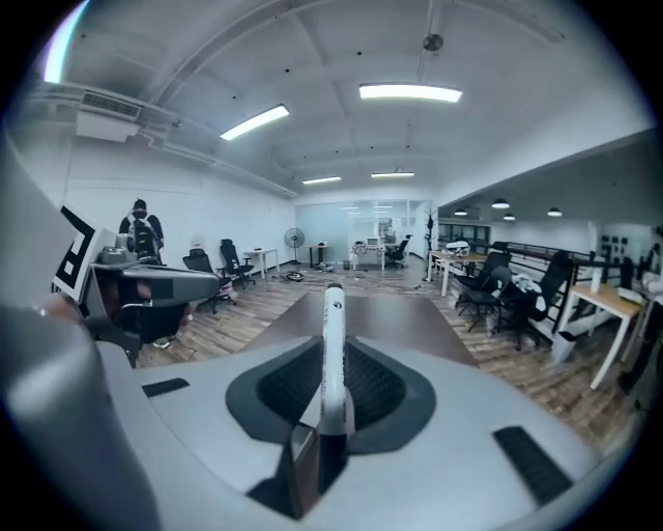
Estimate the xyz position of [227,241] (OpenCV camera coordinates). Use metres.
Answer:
(-2.469, -0.494, 3.170)

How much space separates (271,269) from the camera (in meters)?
4.81

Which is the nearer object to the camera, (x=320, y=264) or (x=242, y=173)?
(x=242, y=173)

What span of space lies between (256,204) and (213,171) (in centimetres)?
148.8

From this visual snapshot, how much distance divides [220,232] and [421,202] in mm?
5839

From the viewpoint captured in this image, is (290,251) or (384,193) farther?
(290,251)

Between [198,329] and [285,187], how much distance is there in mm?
4719

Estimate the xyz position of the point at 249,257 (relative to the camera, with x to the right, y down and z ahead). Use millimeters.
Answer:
(-2100, -119, 3557)

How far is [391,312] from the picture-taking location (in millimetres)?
731

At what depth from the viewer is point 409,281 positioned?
3.41 m

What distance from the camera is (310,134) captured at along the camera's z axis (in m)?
3.03

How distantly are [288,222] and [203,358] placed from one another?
5.02 metres

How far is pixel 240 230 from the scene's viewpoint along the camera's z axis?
3.59 metres

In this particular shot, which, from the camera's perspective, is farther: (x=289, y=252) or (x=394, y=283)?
(x=289, y=252)

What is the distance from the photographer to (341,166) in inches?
184.53

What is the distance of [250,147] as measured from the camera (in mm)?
3101

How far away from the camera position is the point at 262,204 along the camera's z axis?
4243 mm

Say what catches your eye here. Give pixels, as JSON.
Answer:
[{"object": "pen", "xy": [333, 322]}]
